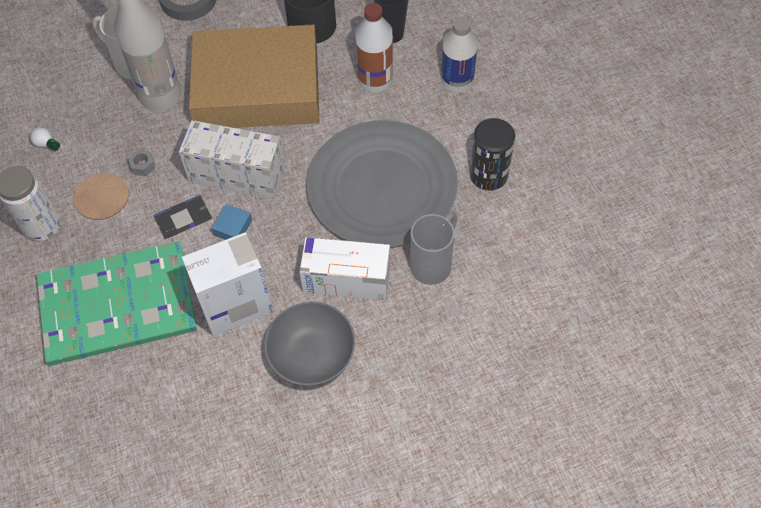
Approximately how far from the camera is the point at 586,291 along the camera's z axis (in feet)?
5.163

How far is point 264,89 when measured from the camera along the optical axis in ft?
5.582

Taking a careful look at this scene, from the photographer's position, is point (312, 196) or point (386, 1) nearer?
point (312, 196)

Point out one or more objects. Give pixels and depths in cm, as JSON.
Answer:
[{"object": "bulb", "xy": [43, 139], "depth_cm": 170.3}, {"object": "bowl", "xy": [310, 343], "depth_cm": 153.4}]

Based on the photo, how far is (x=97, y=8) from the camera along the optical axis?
74.16 inches

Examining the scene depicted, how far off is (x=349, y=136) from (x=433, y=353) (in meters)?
0.426

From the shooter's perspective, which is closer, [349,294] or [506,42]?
[349,294]

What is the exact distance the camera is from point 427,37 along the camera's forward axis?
1.834 meters

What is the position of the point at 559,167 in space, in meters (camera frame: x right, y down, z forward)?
(0.307, -0.148, 1.689)

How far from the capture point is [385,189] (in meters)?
1.669

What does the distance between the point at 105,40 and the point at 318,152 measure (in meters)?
0.430

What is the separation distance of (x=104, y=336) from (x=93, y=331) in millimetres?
21

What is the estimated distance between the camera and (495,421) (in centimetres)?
147.2

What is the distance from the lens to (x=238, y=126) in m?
1.738

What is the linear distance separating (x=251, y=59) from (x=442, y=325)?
0.587m

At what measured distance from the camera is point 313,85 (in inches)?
67.07

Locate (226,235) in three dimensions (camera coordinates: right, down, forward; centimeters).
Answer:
(-25.3, -3.1, 161.4)

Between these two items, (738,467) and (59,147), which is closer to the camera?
(738,467)
